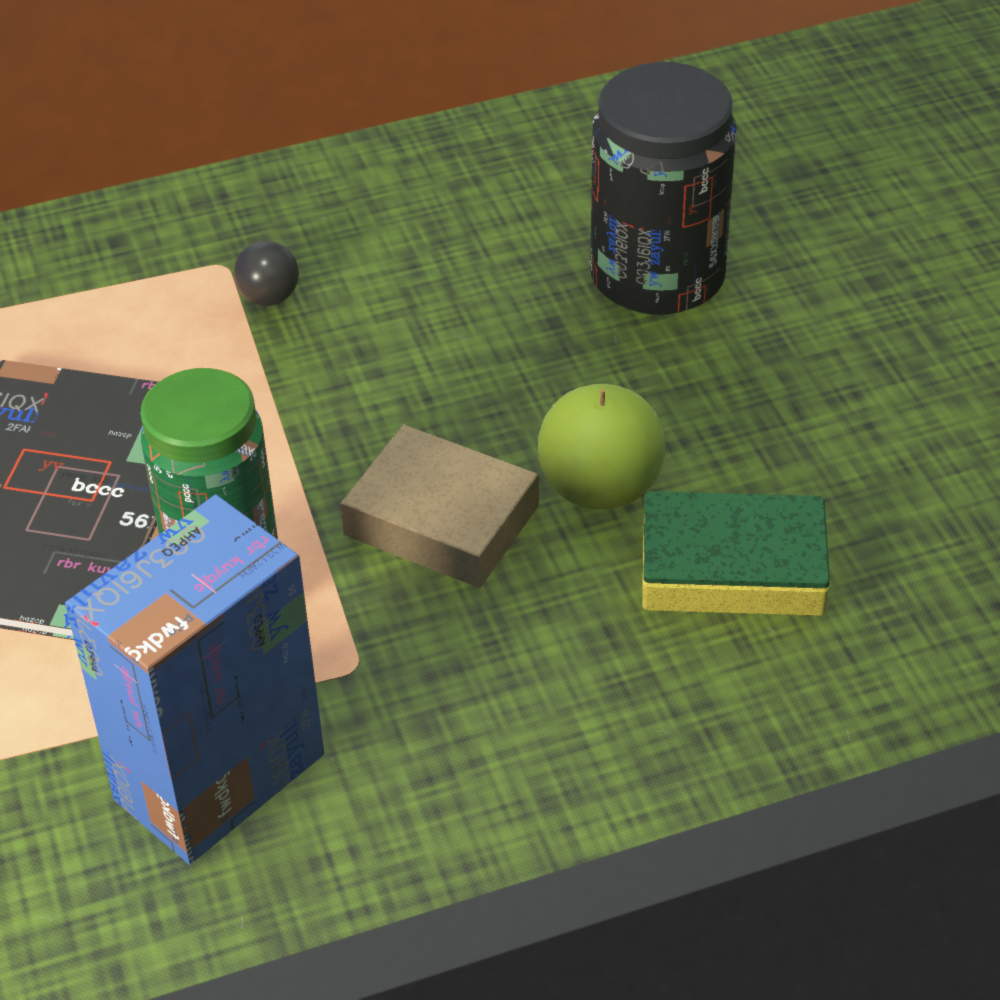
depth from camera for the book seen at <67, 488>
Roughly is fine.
Looks like 4 ft.
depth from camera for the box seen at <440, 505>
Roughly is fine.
Looks like 4 ft.
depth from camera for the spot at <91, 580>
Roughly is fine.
Looks like 4 ft.
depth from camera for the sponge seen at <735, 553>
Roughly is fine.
Looks like 4 ft.
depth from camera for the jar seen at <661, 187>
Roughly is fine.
Looks like 4 ft.
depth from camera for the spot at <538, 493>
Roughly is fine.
Looks like 4 ft.
